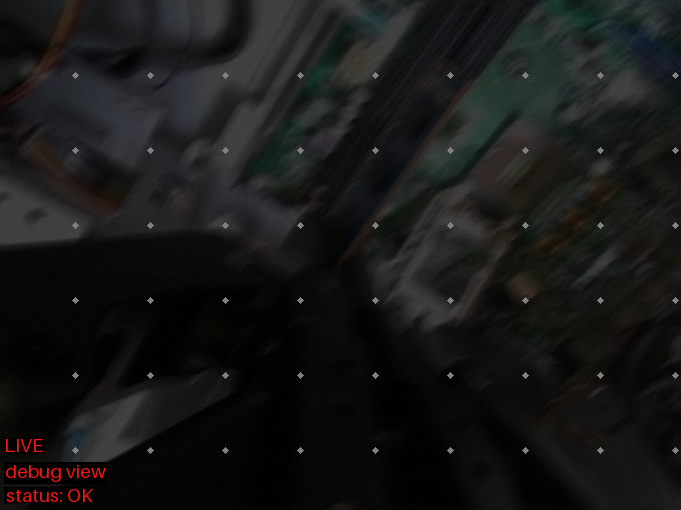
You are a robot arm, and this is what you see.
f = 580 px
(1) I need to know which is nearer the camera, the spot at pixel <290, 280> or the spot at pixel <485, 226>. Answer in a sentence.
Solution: The spot at pixel <290, 280> is closer.
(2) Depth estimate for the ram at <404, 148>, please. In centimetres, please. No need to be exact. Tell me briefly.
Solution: Roughly 14 cm.
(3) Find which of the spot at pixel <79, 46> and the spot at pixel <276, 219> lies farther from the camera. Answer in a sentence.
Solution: The spot at pixel <276, 219> sits farther back.
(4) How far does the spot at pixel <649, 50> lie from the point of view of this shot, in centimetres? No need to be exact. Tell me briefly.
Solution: Roughly 28 cm.
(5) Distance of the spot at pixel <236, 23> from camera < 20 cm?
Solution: nope
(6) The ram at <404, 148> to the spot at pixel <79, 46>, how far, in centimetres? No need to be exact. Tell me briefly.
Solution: Somewhere around 21 cm.
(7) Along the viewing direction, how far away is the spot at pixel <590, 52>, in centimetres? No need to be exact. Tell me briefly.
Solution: 28 cm.
